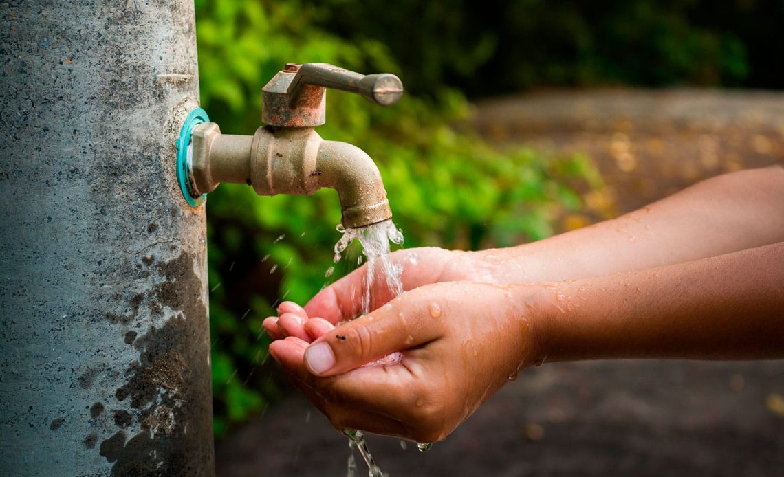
<question>Where along the depth axis is the faucet at (294, 146), counting from the camera in cm?</question>
<answer>around 57.9 cm</answer>
<question>How far is the faucet handle at (311, 88) from me, looking through this camera in cm?</question>
<answer>around 57.1 cm</answer>
<question>Based on this photo, what's the distance between the faucet handle at (311, 88) and the teal rubber gasket at (183, 154) in cm?</question>
<answer>around 7.0 cm</answer>
<question>Which is more close to camera, pixel (45, 146) or pixel (578, 295)?</question>
<answer>pixel (45, 146)</answer>
<question>Report the depth value at the teal rubber gasket. (Unit: cm)</question>
<answer>around 55.8 cm</answer>
<question>what depth is pixel (525, 311) at
(Unit: cm)</question>
<answer>around 59.5 cm</answer>
<question>Report the depth value at pixel (43, 314). (Unit: cm)</question>
<answer>around 53.0 cm</answer>
